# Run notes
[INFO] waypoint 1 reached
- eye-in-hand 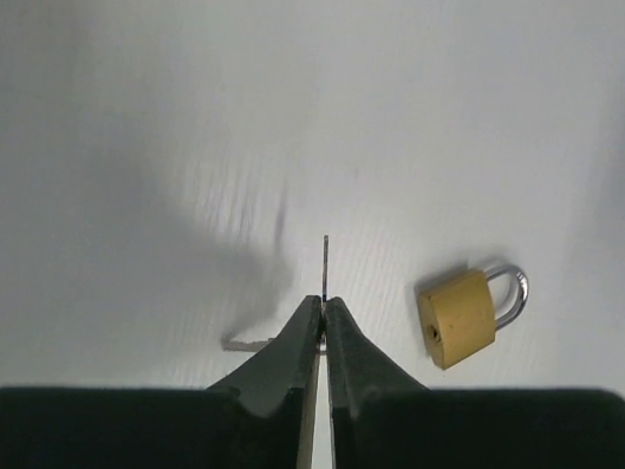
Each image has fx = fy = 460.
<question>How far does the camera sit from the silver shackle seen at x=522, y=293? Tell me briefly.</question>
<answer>About 8.8 inches.</answer>
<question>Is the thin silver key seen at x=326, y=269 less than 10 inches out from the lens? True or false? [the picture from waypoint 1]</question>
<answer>true</answer>
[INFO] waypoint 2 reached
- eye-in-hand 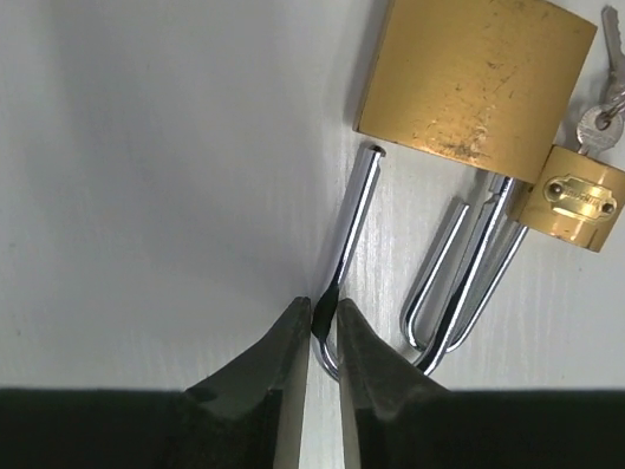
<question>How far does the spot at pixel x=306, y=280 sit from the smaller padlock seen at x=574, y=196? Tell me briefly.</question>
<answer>About 3.4 inches.</answer>
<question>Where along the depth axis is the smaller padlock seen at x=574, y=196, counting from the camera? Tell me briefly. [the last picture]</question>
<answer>Close to 5.3 inches.</answer>
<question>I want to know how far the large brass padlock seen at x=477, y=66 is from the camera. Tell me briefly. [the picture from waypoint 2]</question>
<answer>Maybe 4.7 inches.</answer>
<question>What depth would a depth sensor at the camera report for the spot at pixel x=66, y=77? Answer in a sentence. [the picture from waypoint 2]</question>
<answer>I'd say 4.9 inches.</answer>
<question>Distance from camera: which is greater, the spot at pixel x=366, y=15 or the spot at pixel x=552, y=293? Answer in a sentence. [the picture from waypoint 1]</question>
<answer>The spot at pixel x=552, y=293 is the farther one.</answer>
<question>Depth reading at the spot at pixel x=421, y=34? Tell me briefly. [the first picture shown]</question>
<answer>About 7.1 inches from the camera.</answer>
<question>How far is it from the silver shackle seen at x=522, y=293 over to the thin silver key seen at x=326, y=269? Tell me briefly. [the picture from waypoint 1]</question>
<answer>~4.3 inches</answer>
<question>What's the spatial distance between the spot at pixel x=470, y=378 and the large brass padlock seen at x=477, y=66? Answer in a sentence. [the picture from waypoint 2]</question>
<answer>They're about 4.2 inches apart.</answer>
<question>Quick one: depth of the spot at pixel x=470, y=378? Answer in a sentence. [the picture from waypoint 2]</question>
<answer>The depth is 6.4 inches.</answer>
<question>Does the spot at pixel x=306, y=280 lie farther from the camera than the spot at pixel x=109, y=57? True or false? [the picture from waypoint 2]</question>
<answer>true</answer>
